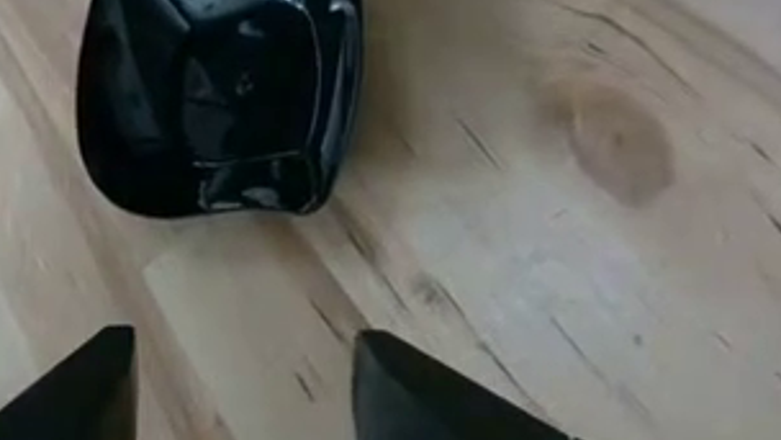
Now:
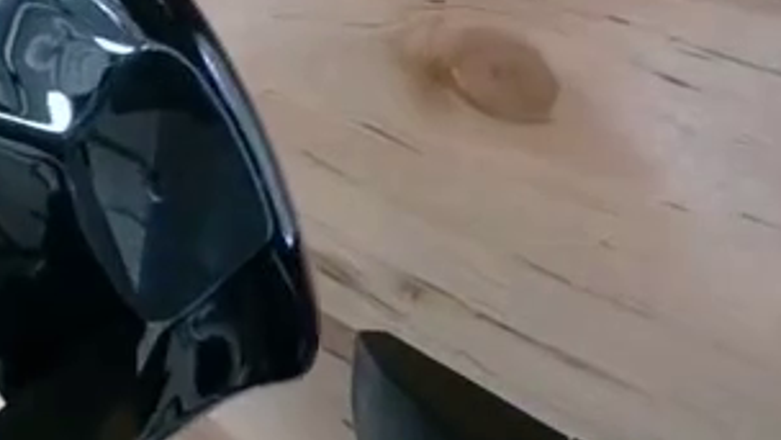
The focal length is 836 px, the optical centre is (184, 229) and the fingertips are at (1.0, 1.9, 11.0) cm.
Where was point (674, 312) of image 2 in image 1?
[669, 427]
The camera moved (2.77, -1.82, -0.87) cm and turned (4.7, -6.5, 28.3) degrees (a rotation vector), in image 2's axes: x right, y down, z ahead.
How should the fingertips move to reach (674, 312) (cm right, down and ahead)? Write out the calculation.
Match in image 1: (669, 427)
Lens distortion: small
With the camera's turn undone = (669, 427) rotated by (-4.7, 6.5, -28.3) degrees = (867, 213)
Disparity in x = 867 - 674 = 193 px
Pixels from centre = 867 - 184 = 683 px
Depth = (focal length * move right - pixels from centre * move ahead) / disparity = (836 * 2.77 - 683 * (-0.87)) / 193 = (2315.72 - (-594.21)) / 193 = 2909.93 / 193 = 15.1 cm
Right of the camera = (x - centre x) * depth / focal length = (674 - 184) * 15.1 / 836 = 8.9 cm
Down from the camera = (y - centre y) * depth / focal length = (312 - 229) * 15.1 / 836 = 1.5 cm
Offset = (right, down, depth) - fingertips = (8.9, 1.5, 15.1) - (1.0, 1.9, 11.0) = (7.9, -0.4, 4.1) cm
Would the fingertips close on that exact spot? no
